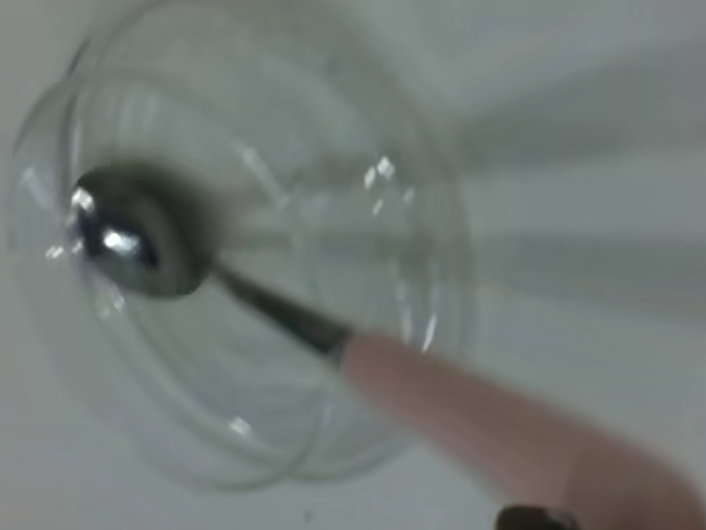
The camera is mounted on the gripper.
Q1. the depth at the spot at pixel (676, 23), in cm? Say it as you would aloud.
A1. Sixteen centimetres

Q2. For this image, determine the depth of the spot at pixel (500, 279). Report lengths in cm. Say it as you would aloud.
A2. Nineteen centimetres

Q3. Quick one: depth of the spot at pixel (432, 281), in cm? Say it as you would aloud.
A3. Twenty centimetres

